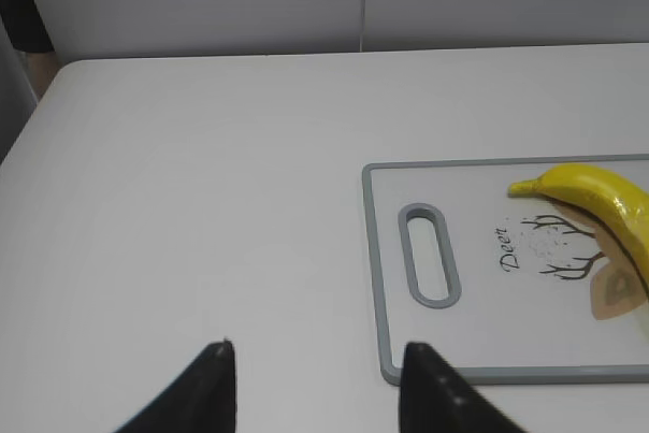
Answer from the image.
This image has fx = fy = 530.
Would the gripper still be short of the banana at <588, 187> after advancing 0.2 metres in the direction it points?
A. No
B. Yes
B
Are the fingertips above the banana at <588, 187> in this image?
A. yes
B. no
B
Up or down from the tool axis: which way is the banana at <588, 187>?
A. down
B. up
A
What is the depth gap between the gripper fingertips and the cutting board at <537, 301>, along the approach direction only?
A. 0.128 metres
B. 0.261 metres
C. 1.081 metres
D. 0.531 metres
B
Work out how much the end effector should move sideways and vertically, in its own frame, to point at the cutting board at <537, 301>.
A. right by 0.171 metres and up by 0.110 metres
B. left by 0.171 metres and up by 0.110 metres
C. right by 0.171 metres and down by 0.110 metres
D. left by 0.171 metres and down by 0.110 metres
C
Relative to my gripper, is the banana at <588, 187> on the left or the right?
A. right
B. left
A
